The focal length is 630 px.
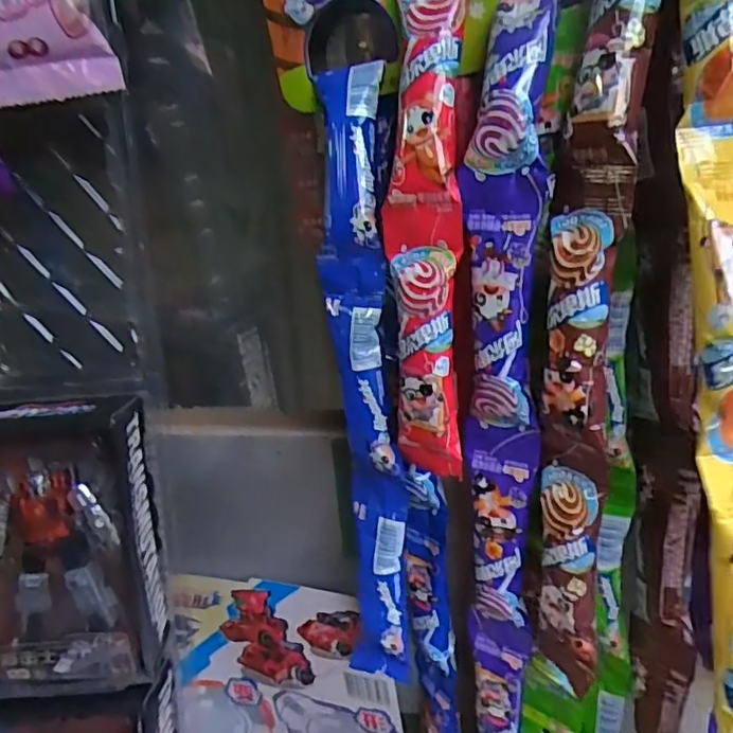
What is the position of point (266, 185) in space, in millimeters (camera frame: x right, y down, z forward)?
(-80, -144, 498)

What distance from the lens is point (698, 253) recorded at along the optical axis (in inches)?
9.24

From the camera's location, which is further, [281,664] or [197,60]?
[281,664]

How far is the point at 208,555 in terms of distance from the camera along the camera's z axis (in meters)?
0.402

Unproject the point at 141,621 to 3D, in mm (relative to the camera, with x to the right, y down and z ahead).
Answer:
(-122, 138, 338)

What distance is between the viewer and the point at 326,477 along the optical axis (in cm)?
40.5

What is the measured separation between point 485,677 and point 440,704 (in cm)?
7.1

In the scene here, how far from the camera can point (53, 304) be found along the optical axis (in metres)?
0.361

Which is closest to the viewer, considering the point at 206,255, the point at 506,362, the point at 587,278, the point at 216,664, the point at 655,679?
the point at 587,278

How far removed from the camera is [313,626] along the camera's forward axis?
0.425 metres

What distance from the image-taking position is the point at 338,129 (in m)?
0.302

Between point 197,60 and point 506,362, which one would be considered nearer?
point 506,362

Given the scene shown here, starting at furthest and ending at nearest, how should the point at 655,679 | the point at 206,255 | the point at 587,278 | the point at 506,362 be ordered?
the point at 206,255 → the point at 655,679 → the point at 506,362 → the point at 587,278

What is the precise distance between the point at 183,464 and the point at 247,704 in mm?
247

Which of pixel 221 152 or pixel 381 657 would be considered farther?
pixel 221 152

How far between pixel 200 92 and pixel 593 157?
11.19 inches

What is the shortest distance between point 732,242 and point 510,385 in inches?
4.26

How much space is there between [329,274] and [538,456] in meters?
0.140

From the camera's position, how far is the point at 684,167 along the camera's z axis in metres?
0.235

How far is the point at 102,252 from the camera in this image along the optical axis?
1.192ft

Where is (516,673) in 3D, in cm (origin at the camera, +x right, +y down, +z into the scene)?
(8.6, 17.6, 35.9)

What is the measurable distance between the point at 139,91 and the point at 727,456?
36.1cm

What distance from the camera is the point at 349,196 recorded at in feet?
1.008
